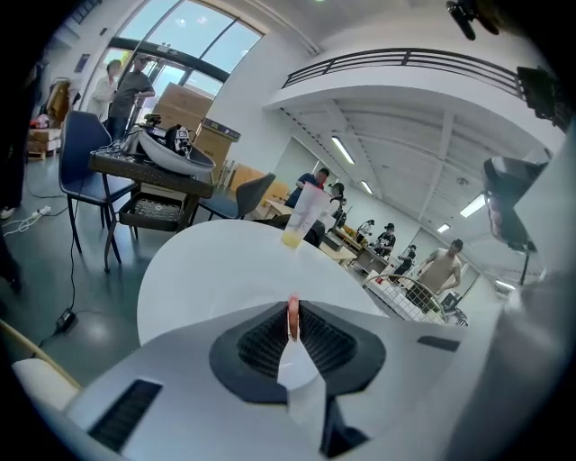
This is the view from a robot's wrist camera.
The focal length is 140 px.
Does the camera see the spot at (x=258, y=248) from a shorter distance than the table at (x=207, y=266)? Answer yes or no.
No

Pick the nearer of the spot at (x=223, y=231) and the spot at (x=400, y=157). Tell me briefly.
The spot at (x=223, y=231), it seems.

what is distance of the spot at (x=273, y=167) to the camera
In metres, please. Round it. Tell me briefly.
Close to 3.9 m.

